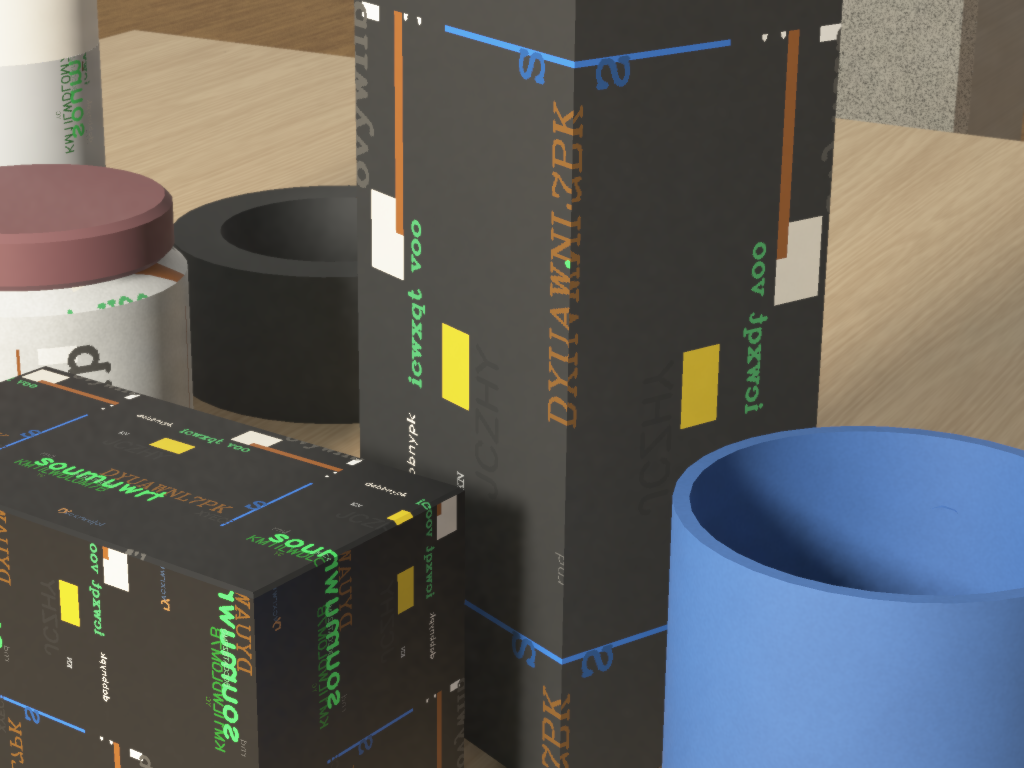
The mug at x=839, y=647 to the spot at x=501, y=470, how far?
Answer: 12.4 centimetres
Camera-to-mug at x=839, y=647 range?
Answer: 37.1 centimetres
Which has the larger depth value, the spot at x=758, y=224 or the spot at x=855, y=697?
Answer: The spot at x=758, y=224
